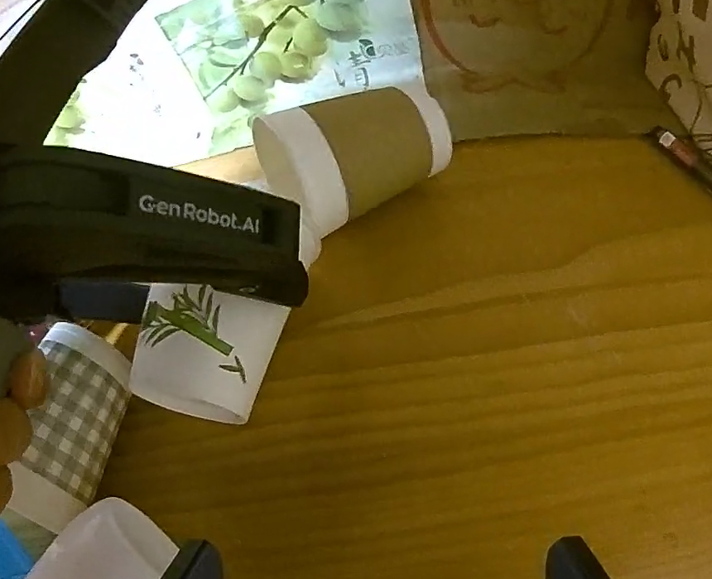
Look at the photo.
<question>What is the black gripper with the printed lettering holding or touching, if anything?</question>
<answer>Apparently a white cup with a green plant design</answer>
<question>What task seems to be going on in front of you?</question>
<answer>Someone seems to be handling or gathering cups on the table using a hand-held gripper.</answer>
<question>I'd like the distance from the camera to point (432, 388). Give it in millimetres. Digits only.</question>
<answer>205</answer>
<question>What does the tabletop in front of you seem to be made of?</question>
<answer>The tabletop seems to be made of wood.</answer>
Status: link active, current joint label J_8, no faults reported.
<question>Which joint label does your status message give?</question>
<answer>The status message gives the joint label J_8.</answer>
<question>Quick one: depth of point (528, 241), in millimetres? Digits only.</question>
<answer>239</answer>
